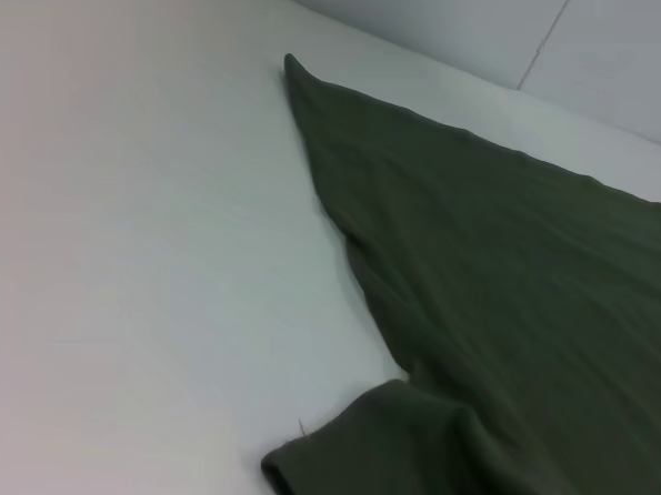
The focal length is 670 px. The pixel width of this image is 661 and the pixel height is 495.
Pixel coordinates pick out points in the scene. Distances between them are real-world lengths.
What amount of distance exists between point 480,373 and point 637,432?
93 mm

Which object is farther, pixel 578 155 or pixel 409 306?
pixel 578 155

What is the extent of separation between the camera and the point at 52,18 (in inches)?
19.86

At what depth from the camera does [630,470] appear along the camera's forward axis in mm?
314

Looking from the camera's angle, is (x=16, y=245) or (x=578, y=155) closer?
(x=16, y=245)

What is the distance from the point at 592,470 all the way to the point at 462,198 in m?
0.275

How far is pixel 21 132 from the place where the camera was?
0.351 m

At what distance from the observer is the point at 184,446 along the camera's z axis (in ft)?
0.730

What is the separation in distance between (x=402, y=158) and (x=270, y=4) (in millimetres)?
376

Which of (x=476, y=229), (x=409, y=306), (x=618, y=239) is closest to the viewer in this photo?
(x=409, y=306)

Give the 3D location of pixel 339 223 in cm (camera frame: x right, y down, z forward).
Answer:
(0.5, -1.5, 41.1)

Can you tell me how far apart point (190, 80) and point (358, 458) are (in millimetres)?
354

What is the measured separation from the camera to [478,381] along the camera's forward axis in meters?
0.312

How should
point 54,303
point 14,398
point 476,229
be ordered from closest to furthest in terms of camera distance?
point 14,398 → point 54,303 → point 476,229

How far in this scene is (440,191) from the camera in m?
0.531

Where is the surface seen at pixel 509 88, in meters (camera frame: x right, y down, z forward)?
(0.268, -0.240, 1.027)

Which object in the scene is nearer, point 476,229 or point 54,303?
point 54,303

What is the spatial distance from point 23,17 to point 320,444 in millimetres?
396

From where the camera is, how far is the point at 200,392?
0.246 meters

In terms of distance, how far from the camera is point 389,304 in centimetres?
34.4

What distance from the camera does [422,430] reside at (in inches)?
10.52

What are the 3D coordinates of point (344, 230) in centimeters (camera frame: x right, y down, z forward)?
(0.9, -1.0, 40.5)

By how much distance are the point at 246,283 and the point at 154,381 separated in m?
0.085
